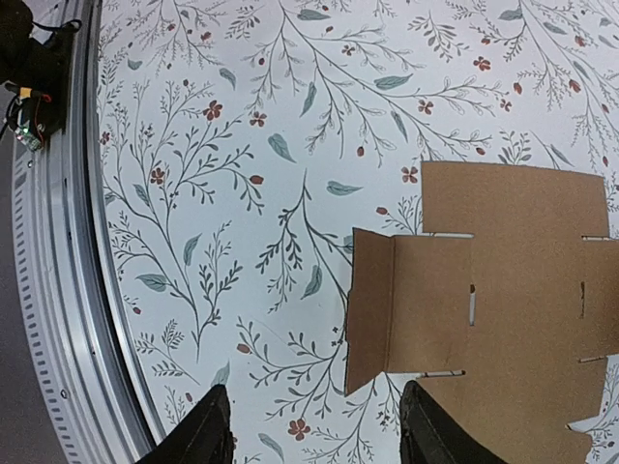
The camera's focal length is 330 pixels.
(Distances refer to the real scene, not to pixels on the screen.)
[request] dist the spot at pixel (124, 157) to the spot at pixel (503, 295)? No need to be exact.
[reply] 356 mm
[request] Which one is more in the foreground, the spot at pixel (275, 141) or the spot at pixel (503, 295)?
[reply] Pretty sure it's the spot at pixel (503, 295).
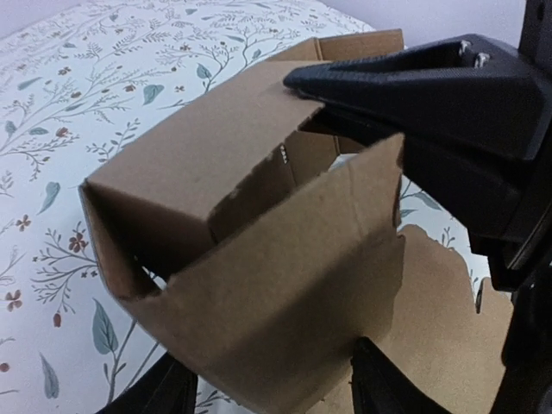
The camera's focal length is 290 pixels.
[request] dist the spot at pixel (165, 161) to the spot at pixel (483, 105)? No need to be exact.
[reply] 78 mm
